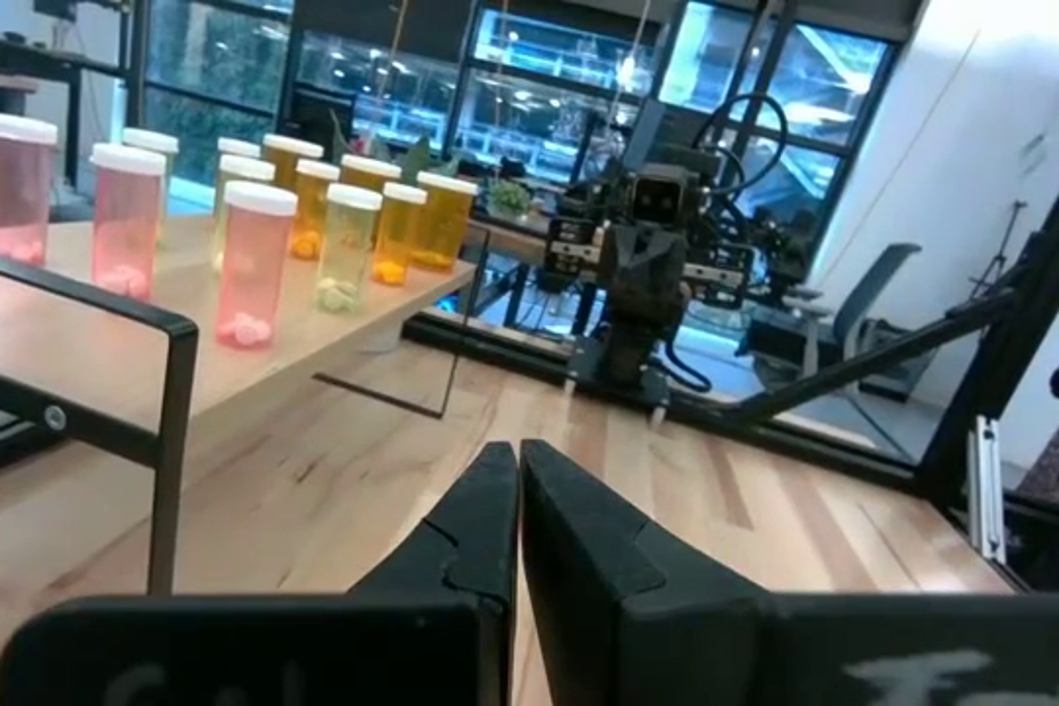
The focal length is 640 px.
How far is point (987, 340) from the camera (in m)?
0.66
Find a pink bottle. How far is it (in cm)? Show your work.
Pixel: (261, 206)
Edges: (250, 348), (262, 184)
Span in the image = sqrt((262 - 250)^2 + (348 - 184)^2) = 164 px
Real span: about 6.4 cm
Depth = focal length * real span / span in the image = 640 * 6.4 / 164 = 25.0 cm
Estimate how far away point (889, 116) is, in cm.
374.8
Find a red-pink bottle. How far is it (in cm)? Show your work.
Pixel: (126, 193)
Edges: (94, 219), (158, 224)
Span in the image = sqrt((158 - 94)^2 + (224 - 219)^2) = 64 px
Real span: about 2.5 cm
Depth = focal length * real span / span in the image = 640 * 2.5 / 64 = 25.0 cm
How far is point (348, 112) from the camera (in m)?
4.69
